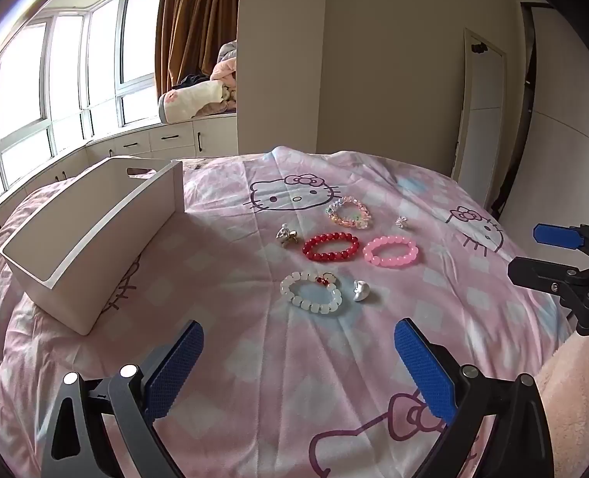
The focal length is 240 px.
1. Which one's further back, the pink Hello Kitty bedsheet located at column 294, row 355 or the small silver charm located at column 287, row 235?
Of the pink Hello Kitty bedsheet located at column 294, row 355 and the small silver charm located at column 287, row 235, the one sitting further away is the small silver charm.
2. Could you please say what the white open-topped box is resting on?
The white box is resting on the bed.
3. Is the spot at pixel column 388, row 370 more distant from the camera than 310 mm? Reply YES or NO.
NO
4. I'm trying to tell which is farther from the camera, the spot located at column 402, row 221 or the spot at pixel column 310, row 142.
Depth comparison of the spot located at column 402, row 221 and the spot at pixel column 310, row 142: the farther is the spot at pixel column 310, row 142.
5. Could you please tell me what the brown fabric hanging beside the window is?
A curtain
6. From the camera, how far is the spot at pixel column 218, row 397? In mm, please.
By my estimate, the spot at pixel column 218, row 397 is 159 mm from the camera.
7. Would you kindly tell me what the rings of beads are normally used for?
They are normally worn around the wrist as jewellery.
